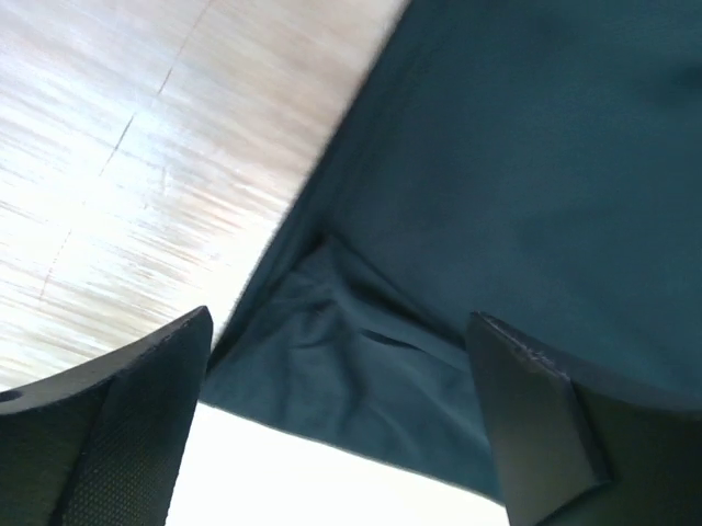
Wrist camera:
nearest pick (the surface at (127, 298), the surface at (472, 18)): The surface at (472, 18)
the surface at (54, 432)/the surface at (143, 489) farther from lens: The surface at (143, 489)
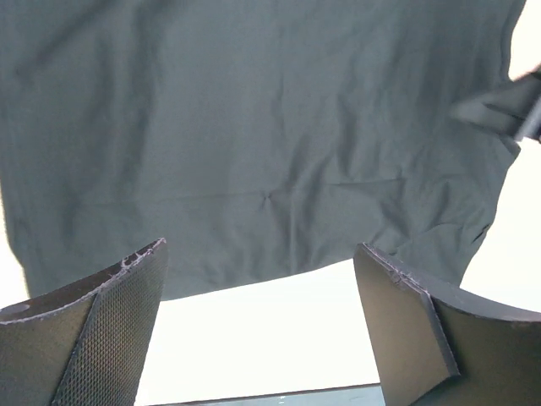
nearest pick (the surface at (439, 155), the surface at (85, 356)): The surface at (85, 356)
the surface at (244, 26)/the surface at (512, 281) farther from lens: The surface at (512, 281)
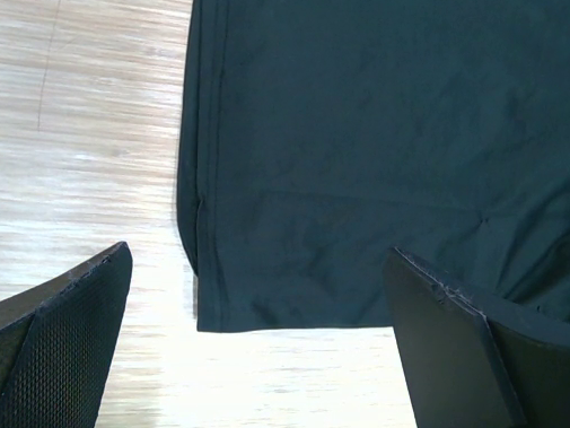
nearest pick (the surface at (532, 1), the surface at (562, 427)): The surface at (562, 427)
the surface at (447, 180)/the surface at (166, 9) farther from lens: The surface at (447, 180)
